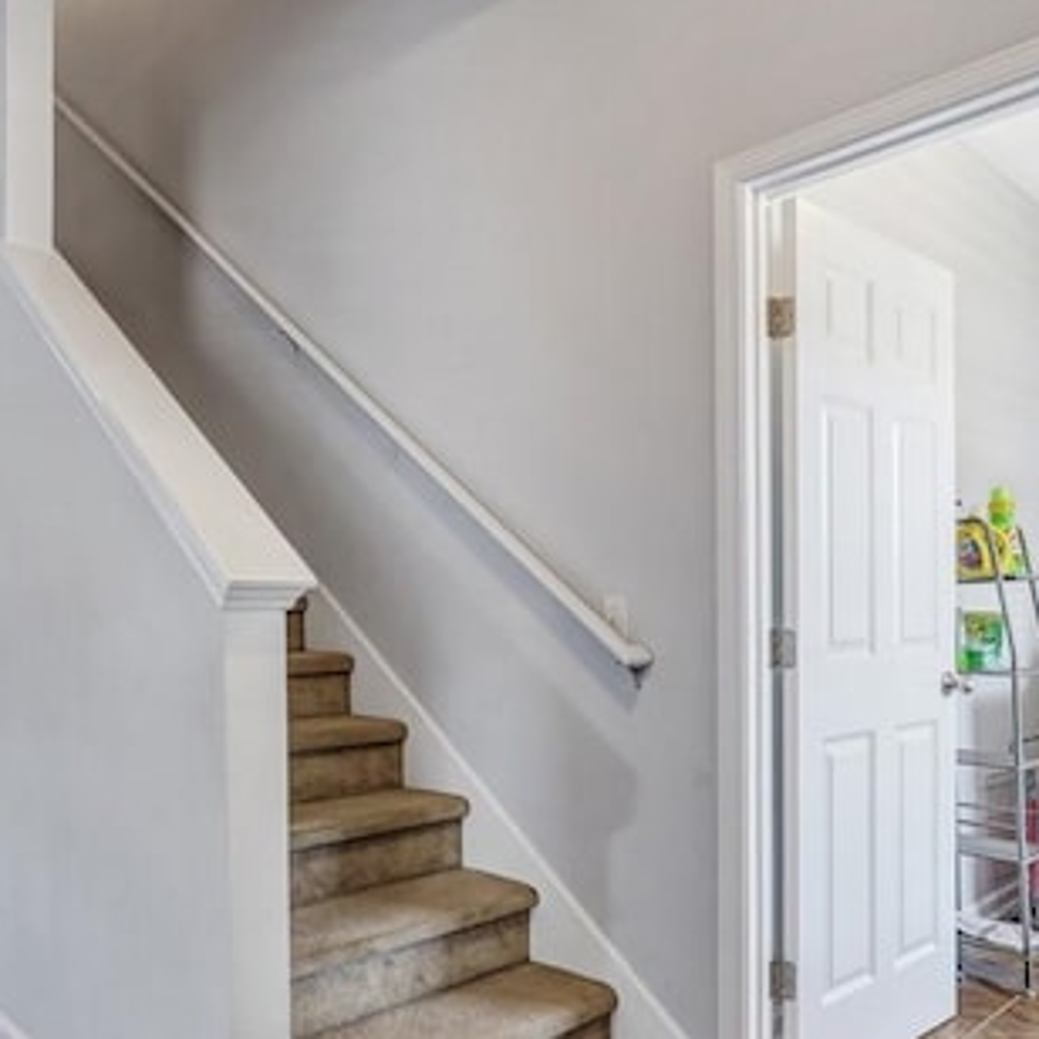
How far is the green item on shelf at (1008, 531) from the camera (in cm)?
334.9
